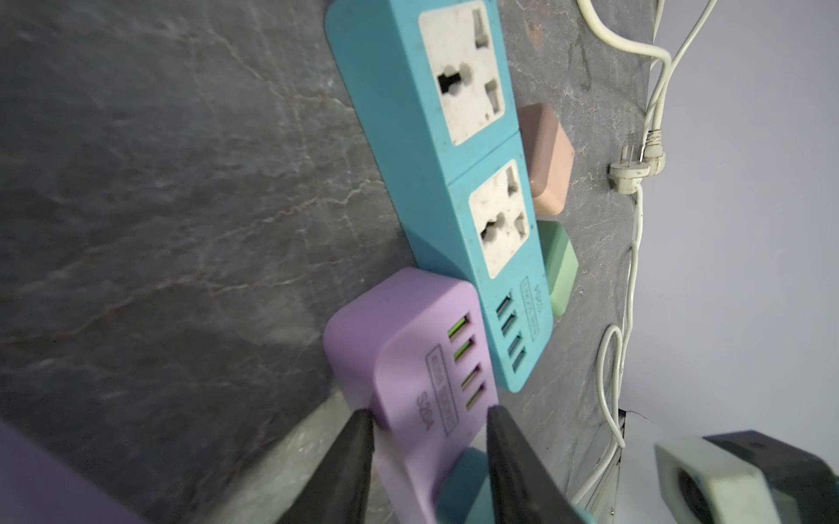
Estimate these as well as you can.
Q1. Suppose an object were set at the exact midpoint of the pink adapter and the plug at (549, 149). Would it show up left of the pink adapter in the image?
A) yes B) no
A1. B

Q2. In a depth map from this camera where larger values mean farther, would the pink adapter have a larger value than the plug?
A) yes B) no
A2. B

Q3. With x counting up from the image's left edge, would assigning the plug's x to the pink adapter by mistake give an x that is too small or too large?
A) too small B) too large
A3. B

